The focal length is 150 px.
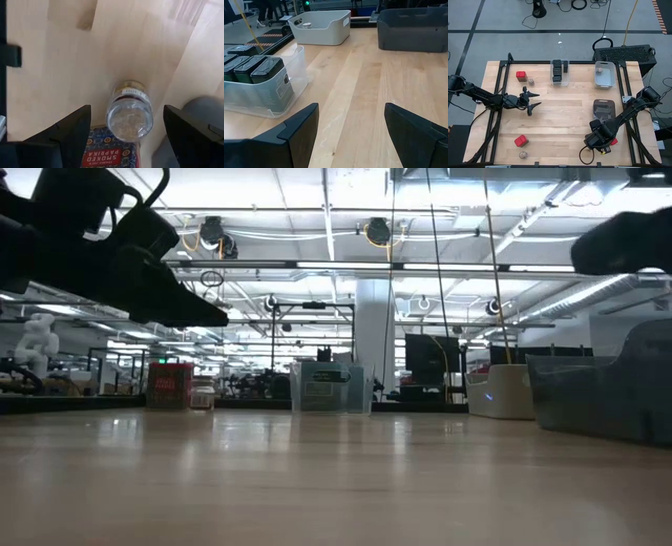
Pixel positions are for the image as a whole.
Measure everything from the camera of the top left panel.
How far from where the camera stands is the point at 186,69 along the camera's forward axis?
15.1cm

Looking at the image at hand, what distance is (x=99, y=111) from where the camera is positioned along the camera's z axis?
0.182 metres

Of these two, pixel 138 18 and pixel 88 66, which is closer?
pixel 138 18

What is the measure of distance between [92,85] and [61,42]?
0.056 meters

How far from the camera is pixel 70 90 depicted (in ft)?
0.583

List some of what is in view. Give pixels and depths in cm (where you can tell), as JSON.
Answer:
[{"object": "small clear spice jar", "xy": [129, 111]}, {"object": "red tin", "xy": [112, 153], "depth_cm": 14.5}]

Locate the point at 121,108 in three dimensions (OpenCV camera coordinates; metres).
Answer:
(0.008, 0.019, 0.121)

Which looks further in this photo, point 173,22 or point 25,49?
point 25,49

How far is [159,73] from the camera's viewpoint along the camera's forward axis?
6.14 inches

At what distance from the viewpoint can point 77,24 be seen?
151 mm

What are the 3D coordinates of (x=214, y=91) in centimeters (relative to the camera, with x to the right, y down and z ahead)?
(10.6, 0.7, 15.4)

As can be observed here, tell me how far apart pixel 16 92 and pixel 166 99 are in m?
0.182

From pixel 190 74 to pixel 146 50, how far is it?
0.168 feet

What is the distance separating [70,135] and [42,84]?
132 mm

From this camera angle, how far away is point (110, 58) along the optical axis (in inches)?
6.20

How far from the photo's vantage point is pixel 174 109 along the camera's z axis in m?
0.095

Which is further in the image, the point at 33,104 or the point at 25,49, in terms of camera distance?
the point at 33,104

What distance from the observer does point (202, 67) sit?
5.83 inches
